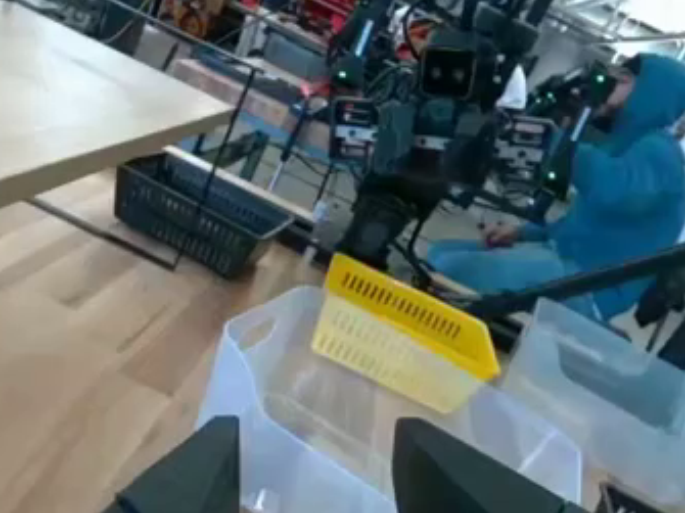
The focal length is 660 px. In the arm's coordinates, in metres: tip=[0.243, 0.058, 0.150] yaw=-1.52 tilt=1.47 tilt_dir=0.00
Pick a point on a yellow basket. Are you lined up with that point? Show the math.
Yellow basket: pixel (371, 330)
Spot straight below the gripper: below the image
Gap right in the image: about 0.130 m
Gap up in the image: about 0.383 m
Image right, in the arm's axes = (cos(yaw), sin(yaw)) = (cos(-1.52), sin(-1.52)) = (0.051, -0.999)
Image up, in the arm's axes = (-sin(yaw), cos(yaw)) = (0.999, 0.051)
Move = gap right * image right + gap up * image up = 0.130 * (0.051, -0.999) + 0.383 * (0.999, 0.051) = (0.389, -0.110) m
New position = tip + move = (0.243, 0.058) + (0.389, -0.110) = (0.632, -0.052) m
Distance to move = sqrt(0.389^2 + (-0.110)^2) = 0.404 m
Lined up (within 0.02 m)? 0.404 >= 0.02, so no
